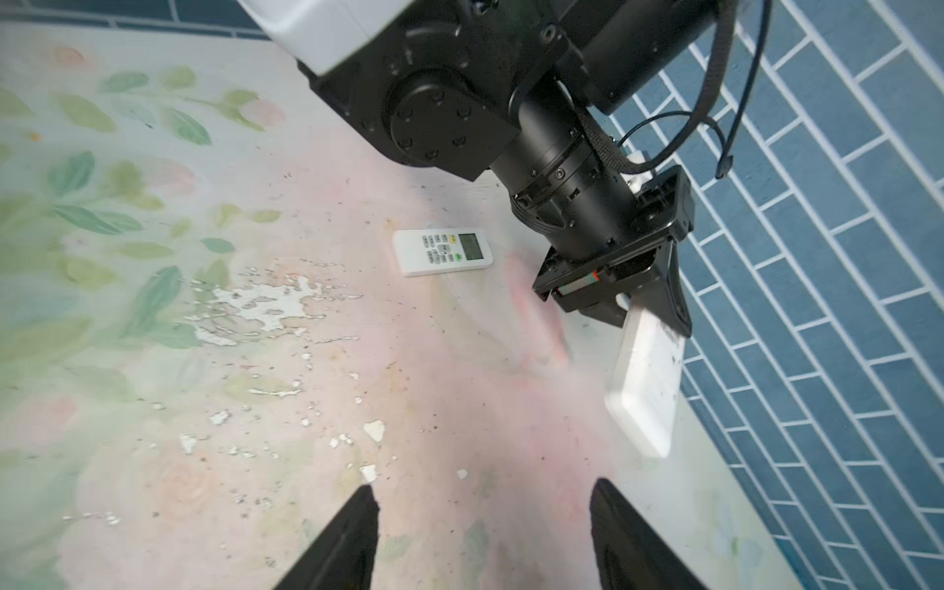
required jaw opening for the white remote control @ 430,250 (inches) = 2
